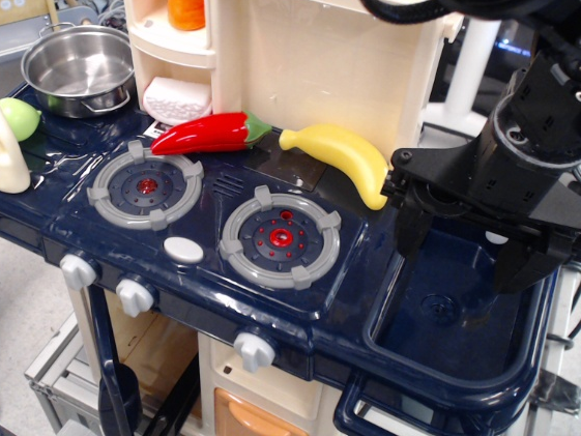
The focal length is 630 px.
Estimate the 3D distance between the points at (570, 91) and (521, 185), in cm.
5.8
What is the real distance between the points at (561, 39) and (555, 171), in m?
0.082
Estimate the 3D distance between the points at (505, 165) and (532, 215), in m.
0.037
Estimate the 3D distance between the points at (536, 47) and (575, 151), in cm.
4.5
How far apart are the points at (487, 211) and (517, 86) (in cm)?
5.8
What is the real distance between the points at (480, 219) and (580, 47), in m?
0.137
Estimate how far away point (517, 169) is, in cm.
26.4
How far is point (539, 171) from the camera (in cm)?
24.9
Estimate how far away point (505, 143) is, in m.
0.251
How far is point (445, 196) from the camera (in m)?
0.311
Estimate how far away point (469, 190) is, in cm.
28.8
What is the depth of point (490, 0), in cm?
15.5
